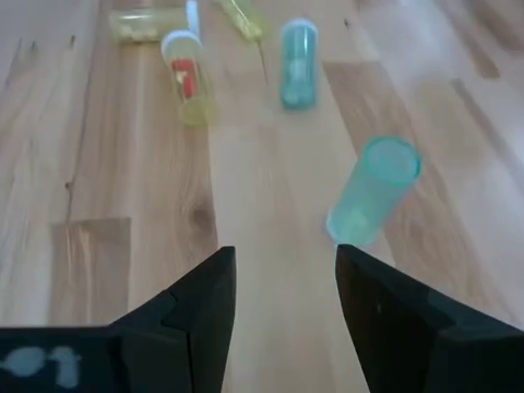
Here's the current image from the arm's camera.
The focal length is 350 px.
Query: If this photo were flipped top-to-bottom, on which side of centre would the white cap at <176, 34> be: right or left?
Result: left
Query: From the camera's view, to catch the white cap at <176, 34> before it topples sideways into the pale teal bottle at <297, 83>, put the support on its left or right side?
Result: right
